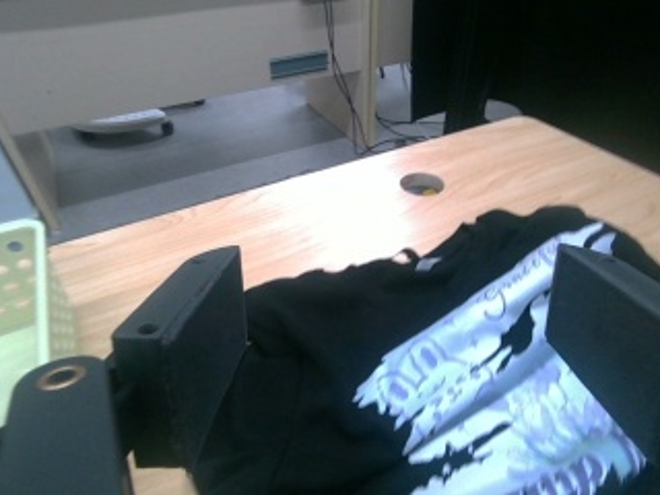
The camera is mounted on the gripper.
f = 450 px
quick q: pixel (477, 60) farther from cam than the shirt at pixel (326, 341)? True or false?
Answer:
True
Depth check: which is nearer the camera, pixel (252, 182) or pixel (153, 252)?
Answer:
The nearer one is pixel (153, 252).
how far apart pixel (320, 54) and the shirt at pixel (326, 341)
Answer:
~1.40 metres
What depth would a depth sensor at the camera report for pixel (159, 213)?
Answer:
Close to 1.49 metres.
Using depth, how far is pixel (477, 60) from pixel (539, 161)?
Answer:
About 1.14 metres, straight-line.
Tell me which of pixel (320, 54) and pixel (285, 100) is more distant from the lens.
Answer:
Pixel (285, 100) is more distant.
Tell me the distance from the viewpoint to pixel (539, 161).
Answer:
0.53 metres, roughly.
